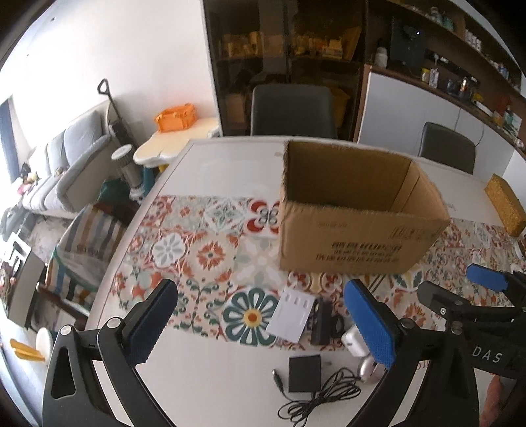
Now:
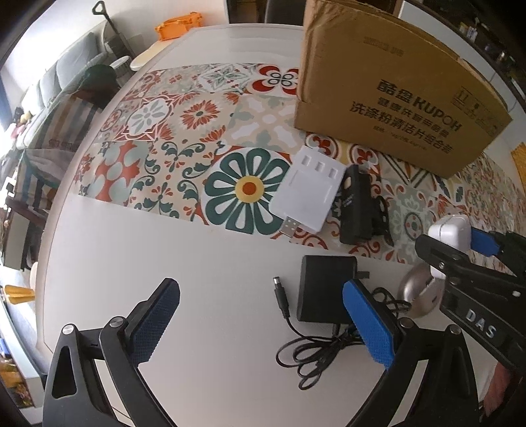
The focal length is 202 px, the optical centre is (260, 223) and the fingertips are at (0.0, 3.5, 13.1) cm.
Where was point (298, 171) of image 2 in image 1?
[283, 306]
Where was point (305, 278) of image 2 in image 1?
[290, 370]
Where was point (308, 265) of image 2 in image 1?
[291, 363]
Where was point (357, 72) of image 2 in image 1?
[317, 241]
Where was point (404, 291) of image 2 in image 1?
[359, 370]
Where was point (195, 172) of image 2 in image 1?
[215, 306]
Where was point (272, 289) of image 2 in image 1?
[271, 377]
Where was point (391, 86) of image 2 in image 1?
[341, 243]
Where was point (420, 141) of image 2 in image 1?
[372, 262]
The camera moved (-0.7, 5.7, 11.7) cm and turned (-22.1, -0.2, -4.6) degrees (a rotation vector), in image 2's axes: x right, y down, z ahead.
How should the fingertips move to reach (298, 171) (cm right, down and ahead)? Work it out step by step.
In image 1: (283, 306)
Lens distortion: too large to triangulate
Depth ≈ 17.6 cm
Right of the camera = (x − centre x) × depth / focal length = (298 − 260) × 17.6 / 202 = 3.3 cm
Down from the camera = (y − centre y) × depth / focal length = (171 − 223) × 17.6 / 202 = -4.5 cm
From the fingertips = (right, down, depth) − fingertips = (3.3, -4.5, 17.6) − (0.0, 3.5, 13.1) = (3.3, -8.0, 4.5) cm
Is that point where the fingertips would close? no
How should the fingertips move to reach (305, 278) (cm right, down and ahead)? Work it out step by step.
In image 1: (290, 370)
Lens distortion: large, but it has little effect on this depth
Without the rotation = (290, 370) rotated by (22.1, 0.2, 4.6) degrees = (279, 275)
Shift in x = 279 − 305 = -26 px
Pixels from centre = 279 − 260 = 19 px
Depth = (focal length × move right − pixels from centre × move ahead) / shift = (202 × (-0.7) − 19 × 11.7) / (-26) = (-141.4 − 222.3) / (-26) = -363.7 / (-26) = 14.0 cm
Right of the camera ≈ 3.3 cm
Down from the camera ≈ 4.0 cm
From the fingertips = (right, down, depth) − fingertips = (3.3, 4.0, 14.0) − (0.0, 3.5, 13.1) = (3.3, 0.5, 0.9) cm
Is that point where the fingertips would close? maybe
